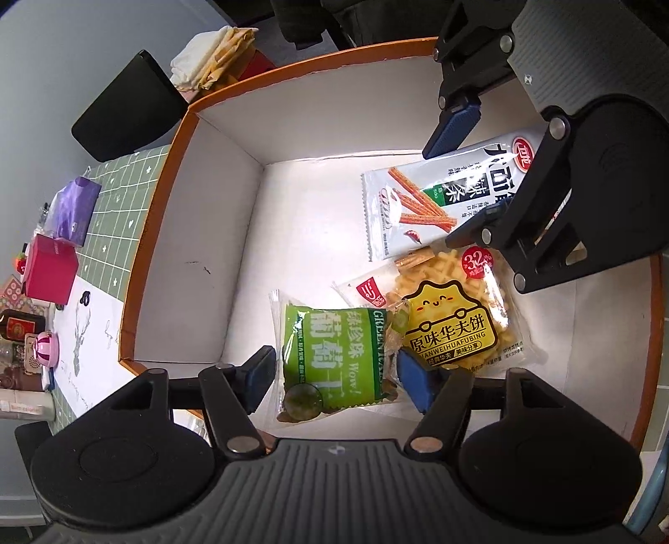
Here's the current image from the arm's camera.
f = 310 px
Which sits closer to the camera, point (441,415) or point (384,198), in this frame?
Point (441,415).

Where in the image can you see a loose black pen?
Not in view.

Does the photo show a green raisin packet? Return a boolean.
True

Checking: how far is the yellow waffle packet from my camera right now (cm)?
Approx. 16.8 centimetres.

